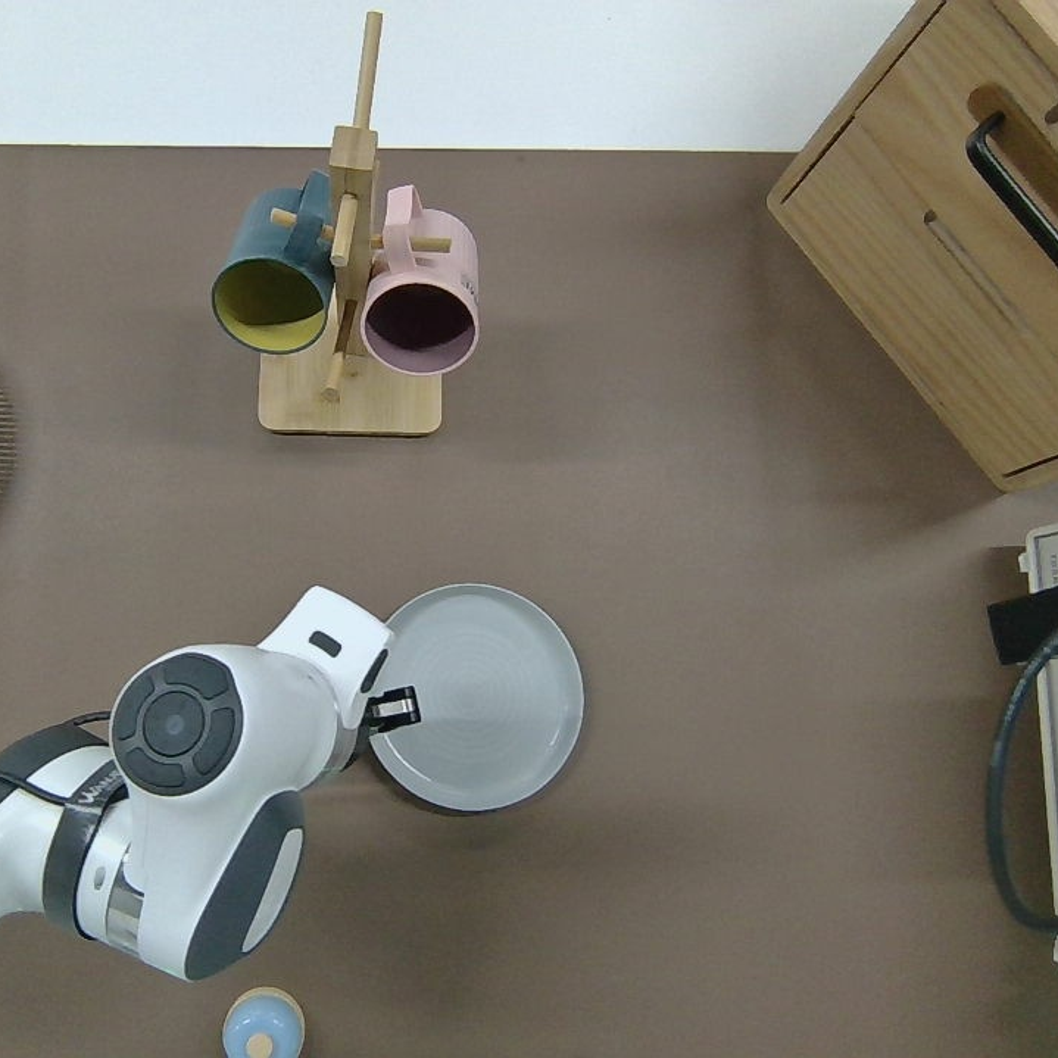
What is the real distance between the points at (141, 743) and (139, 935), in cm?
10.6
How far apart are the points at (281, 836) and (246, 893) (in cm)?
3.3
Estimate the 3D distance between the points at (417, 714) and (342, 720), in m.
0.133
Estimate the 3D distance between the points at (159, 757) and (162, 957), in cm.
11.2
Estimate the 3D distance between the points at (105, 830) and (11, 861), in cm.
5.4
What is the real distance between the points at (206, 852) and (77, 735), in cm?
12.8
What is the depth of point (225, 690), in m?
0.505
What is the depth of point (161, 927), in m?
0.518
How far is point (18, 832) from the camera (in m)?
0.541
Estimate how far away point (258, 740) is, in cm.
51.0
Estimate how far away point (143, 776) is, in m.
0.496
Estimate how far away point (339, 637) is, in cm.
64.3
